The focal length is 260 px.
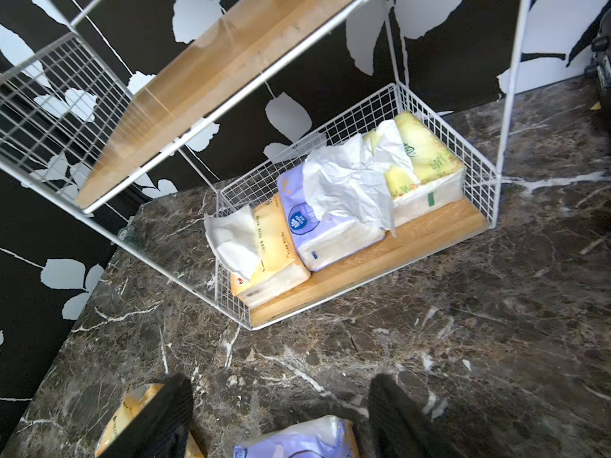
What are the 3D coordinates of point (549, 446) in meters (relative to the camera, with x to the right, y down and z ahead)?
(0.172, 0.144, 0.202)

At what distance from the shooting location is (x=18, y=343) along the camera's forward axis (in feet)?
1.552

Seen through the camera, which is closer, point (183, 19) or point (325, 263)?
point (325, 263)

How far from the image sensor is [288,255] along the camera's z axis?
1.000 feet

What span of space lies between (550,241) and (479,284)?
0.071 m

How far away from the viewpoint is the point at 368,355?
0.277 meters

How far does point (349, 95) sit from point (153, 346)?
1.658 feet

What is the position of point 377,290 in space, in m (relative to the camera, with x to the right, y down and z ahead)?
(0.081, 0.067, 0.311)

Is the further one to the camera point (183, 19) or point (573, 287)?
point (183, 19)

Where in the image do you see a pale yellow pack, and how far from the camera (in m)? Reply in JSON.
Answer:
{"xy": [423, 169], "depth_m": 0.300}

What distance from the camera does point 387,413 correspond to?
7.8 cm

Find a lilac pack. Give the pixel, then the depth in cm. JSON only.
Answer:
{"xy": [330, 234], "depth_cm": 29.5}

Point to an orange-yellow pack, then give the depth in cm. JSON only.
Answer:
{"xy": [269, 254], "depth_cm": 31.5}

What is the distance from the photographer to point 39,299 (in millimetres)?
510

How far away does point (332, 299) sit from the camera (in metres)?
0.326

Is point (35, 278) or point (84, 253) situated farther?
point (84, 253)

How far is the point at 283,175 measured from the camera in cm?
37.5

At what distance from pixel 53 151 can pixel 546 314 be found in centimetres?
89.8

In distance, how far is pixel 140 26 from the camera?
38.8 centimetres

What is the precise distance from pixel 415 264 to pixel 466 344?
87mm
